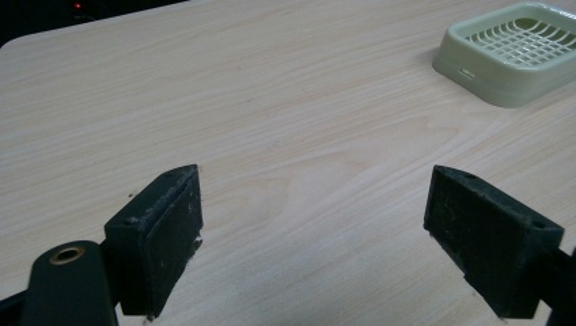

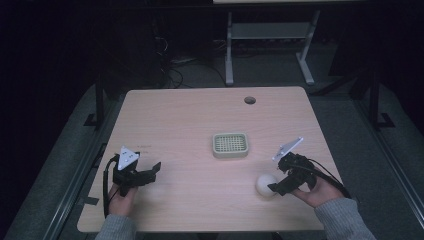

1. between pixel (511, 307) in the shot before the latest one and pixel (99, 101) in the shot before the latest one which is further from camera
Pixel (99, 101) in the shot before the latest one
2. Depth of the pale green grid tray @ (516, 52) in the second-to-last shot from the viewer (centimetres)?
26.0 centimetres
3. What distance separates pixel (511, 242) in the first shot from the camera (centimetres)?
6.7 centimetres
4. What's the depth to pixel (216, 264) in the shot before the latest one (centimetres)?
16.0 centimetres
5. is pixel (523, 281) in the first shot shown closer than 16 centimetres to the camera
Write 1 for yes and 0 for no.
1
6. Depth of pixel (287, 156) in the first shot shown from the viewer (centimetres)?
21.0 centimetres
